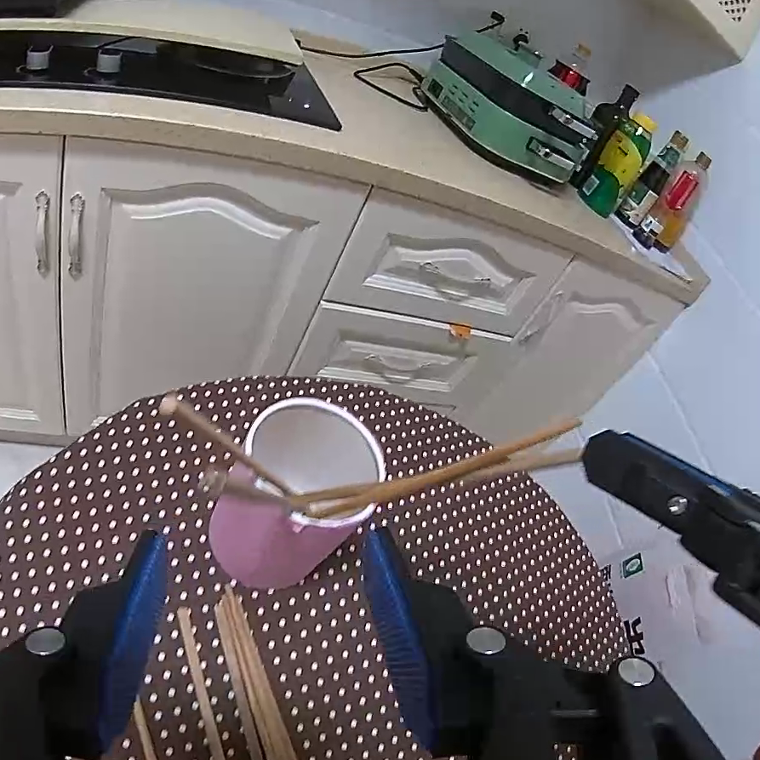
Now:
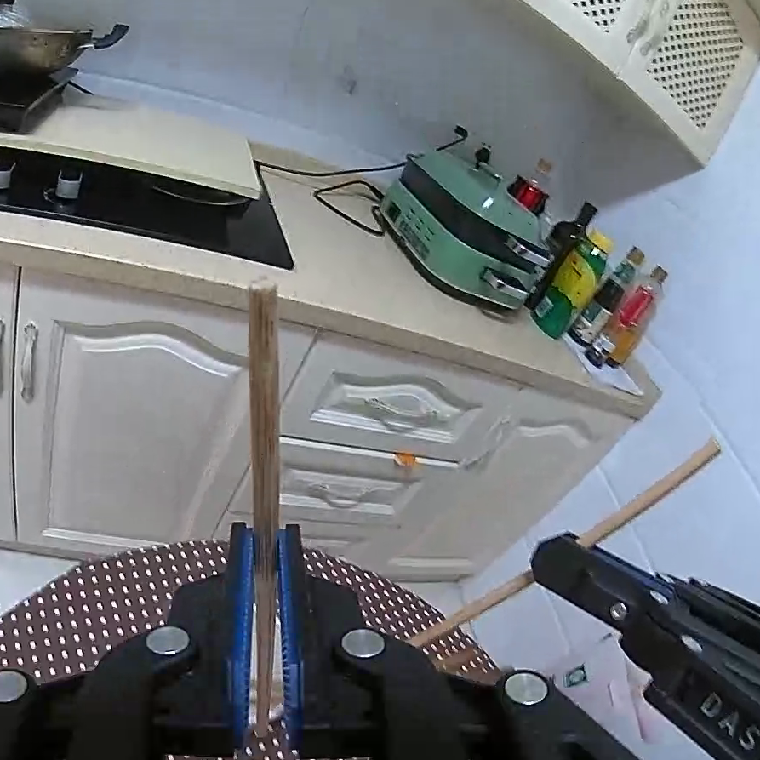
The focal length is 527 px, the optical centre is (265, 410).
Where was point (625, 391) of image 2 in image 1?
[674, 273]
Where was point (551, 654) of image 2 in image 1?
[606, 548]
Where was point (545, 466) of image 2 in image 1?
[597, 347]
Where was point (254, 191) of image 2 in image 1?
[297, 57]
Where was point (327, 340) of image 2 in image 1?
[379, 199]
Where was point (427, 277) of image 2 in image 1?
[474, 148]
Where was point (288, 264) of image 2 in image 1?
[336, 126]
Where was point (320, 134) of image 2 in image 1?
[355, 19]
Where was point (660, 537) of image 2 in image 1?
[713, 429]
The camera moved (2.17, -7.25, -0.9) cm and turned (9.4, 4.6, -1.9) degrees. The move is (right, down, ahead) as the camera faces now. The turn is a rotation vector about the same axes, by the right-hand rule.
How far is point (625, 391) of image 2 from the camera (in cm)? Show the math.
In image 1: (674, 273)
Lens distortion: too large to triangulate
Depth ≈ 91.6 cm
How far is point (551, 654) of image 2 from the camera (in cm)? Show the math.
In image 1: (606, 548)
Lens distortion: too large to triangulate
Depth ≈ 103.6 cm
